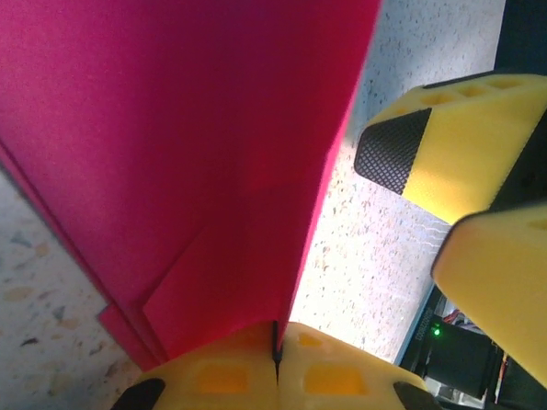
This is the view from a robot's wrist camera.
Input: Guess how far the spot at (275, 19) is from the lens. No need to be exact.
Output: 9 cm.
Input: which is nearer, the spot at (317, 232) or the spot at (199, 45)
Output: The spot at (199, 45).
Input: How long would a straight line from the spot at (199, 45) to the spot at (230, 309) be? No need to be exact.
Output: 6 cm.
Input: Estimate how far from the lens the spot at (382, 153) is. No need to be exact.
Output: 11 cm.
